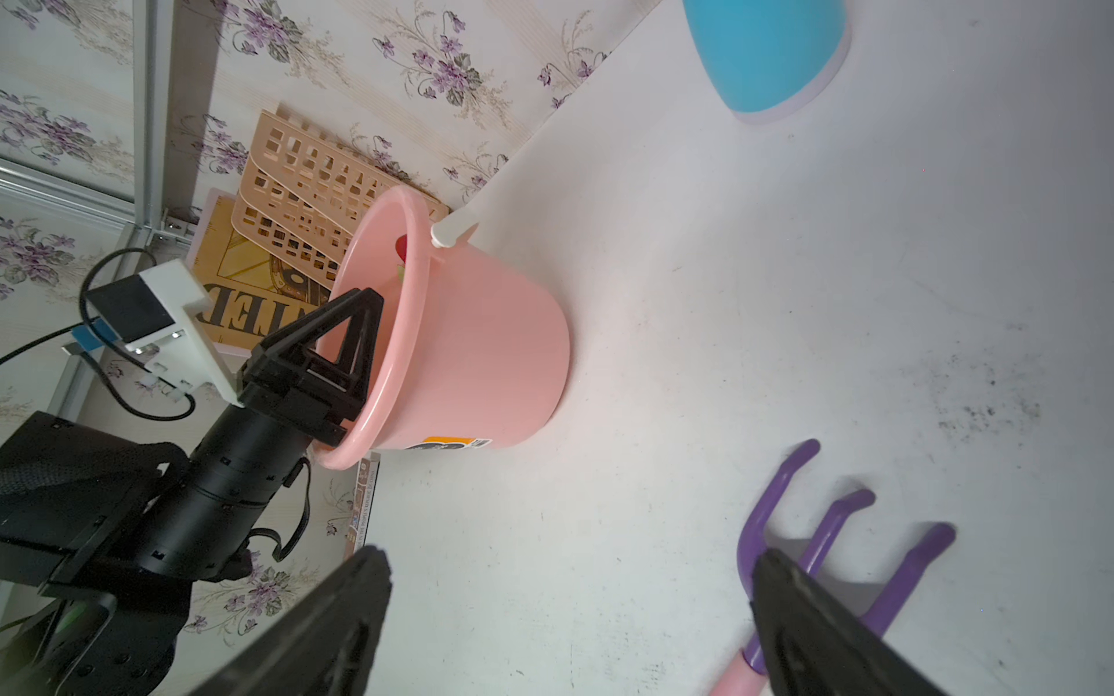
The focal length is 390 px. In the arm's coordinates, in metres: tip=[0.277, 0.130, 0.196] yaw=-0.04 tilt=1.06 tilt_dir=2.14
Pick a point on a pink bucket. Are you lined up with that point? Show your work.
Pink bucket: at (470, 368)
Spot straight below the gripper: (804, 525)
Offset right in the picture ~ -0.177 m
Offset up in the picture ~ 0.098 m
Picture right, in the arm's axes = (cos(yaw), sin(yaw)) = (cos(-0.04), sin(-0.04)) = (0.999, -0.040)
Picture up, in the arm's axes = (-sin(yaw), cos(yaw)) = (0.040, 0.999)
Move = offset right * picture right + offset up * picture up = -0.177 * (0.999, -0.040) + 0.098 * (0.040, 0.999) = (-0.173, 0.105) m
Goal = tip + move = (0.277, 0.130) + (-0.173, 0.105) = (0.104, 0.235) m
Distance to move = sqrt((-0.173)**2 + 0.105**2) = 0.202 m
Lined up (within 0.02 m)? 0.202 >= 0.02, so no
